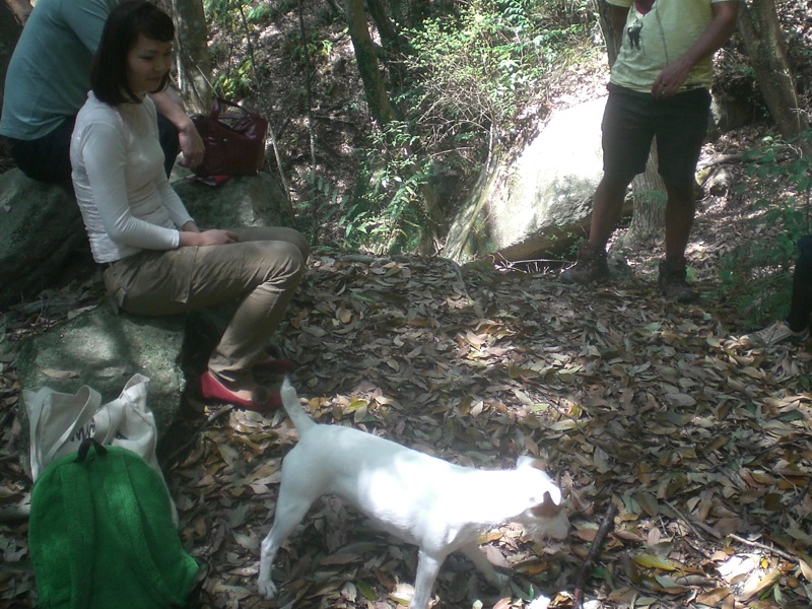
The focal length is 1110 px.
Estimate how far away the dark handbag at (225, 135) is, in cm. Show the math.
Edges: (216, 96), (216, 185)
Physical size ~ 29.0 cm
Apparent size = 185 - 96 = 89 px
Depth = focal length * physical size / apparent size = 1110 * 29.0 / 89 = 361.7 cm
